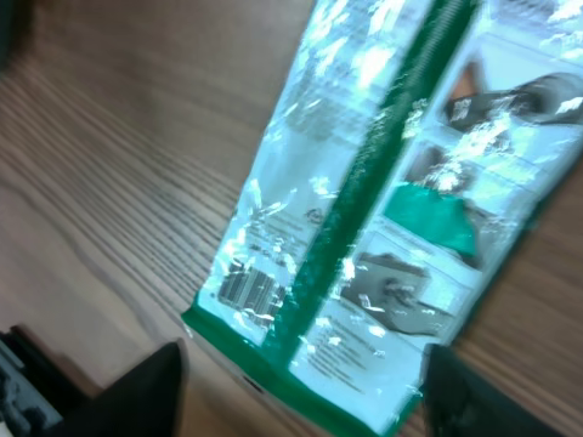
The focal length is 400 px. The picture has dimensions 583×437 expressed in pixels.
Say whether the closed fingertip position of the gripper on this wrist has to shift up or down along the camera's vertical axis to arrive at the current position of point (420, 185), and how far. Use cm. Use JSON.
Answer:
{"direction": "up", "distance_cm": 5.0}

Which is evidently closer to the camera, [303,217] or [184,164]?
[303,217]

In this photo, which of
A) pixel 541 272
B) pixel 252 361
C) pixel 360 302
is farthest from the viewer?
pixel 252 361

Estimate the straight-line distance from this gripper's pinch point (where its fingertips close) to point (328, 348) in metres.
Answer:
0.118

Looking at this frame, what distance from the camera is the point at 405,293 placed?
182 mm

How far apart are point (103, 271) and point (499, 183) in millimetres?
277

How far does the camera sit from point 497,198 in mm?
160

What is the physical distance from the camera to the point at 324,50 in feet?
0.606

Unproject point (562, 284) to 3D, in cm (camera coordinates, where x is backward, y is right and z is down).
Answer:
(-16.4, 11.6, 2.8)

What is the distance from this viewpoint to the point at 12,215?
1.158 ft

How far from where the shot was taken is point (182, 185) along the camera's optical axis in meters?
0.255

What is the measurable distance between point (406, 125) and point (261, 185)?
0.080 metres

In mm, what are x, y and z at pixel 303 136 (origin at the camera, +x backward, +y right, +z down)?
(-196, 6, -41)

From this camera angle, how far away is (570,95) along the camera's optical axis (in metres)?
0.145

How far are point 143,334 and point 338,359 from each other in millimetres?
160

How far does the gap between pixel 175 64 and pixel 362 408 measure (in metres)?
0.227

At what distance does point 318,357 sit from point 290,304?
3.2 centimetres

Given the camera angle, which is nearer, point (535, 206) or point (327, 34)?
point (535, 206)

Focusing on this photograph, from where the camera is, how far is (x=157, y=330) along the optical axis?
28.6cm

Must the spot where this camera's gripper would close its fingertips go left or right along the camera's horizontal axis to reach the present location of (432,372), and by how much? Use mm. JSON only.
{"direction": "right", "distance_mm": 30}

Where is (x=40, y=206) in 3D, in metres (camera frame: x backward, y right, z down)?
(-0.331, -0.208, -0.010)

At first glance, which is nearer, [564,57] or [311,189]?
[564,57]

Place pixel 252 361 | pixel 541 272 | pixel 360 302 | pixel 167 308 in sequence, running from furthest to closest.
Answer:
pixel 167 308, pixel 252 361, pixel 360 302, pixel 541 272

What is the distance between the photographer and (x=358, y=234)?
0.191 meters

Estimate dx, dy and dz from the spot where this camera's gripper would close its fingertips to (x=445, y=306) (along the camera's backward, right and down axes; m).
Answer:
(-0.080, 0.066, 0.005)

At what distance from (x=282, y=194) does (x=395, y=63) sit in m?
0.083

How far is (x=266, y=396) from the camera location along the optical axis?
24.7 cm
